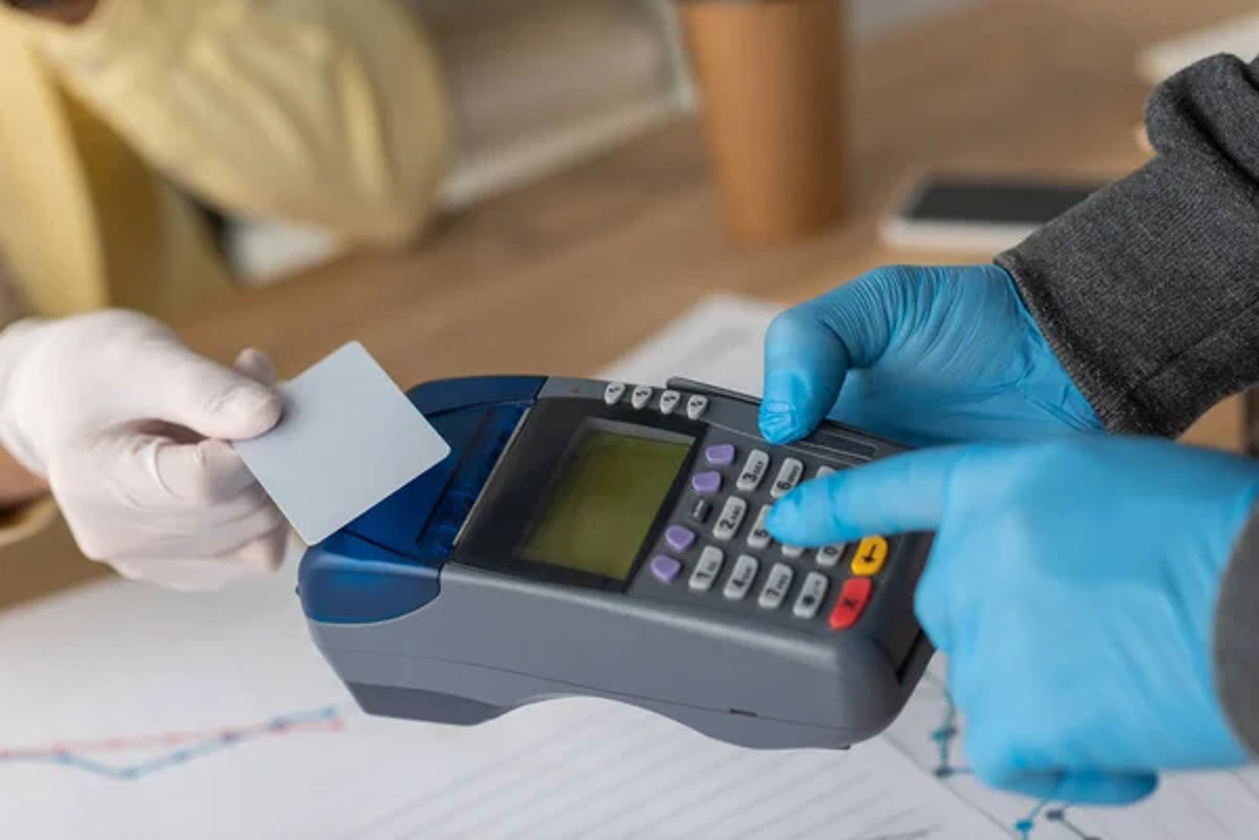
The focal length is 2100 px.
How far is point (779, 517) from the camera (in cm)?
62.3
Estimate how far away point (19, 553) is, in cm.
80.1
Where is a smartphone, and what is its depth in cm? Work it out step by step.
Location: (980, 211)
Endpoints: (884, 225), (1102, 185)
Span in the image = sqrt((1102 - 884)^2 + (225 - 185)^2) = 222 px
Actual span ≈ 9.6 cm
Depth = focal length * actual span / span in the image = 2100 * 9.6 / 222 = 90.8 cm
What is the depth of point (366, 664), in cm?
65.2
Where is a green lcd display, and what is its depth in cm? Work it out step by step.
Location: (605, 502)
Endpoints: (555, 563), (655, 439)
Span in the image = sqrt((655 - 555)^2 + (563 - 439)^2) = 159 px
Actual span ≈ 4.9 cm
Depth = focal length * actual span / span in the image = 2100 * 4.9 / 159 = 64.7 cm
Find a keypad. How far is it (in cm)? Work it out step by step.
Location: (752, 551)
Endpoints: (605, 387), (850, 626)
Span in the image = sqrt((850 - 605)^2 + (626 - 387)^2) = 342 px
Actual span ≈ 10.2 cm
Depth = focal length * actual span / span in the image = 2100 * 10.2 / 342 = 62.6 cm
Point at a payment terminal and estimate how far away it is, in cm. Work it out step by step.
Location: (620, 572)
Endpoints: (317, 547), (909, 597)
Span in the image = sqrt((909 - 317)^2 + (597 - 547)^2) = 594 px
Actual span ≈ 17.9 cm
Depth = focal length * actual span / span in the image = 2100 * 17.9 / 594 = 63.3 cm
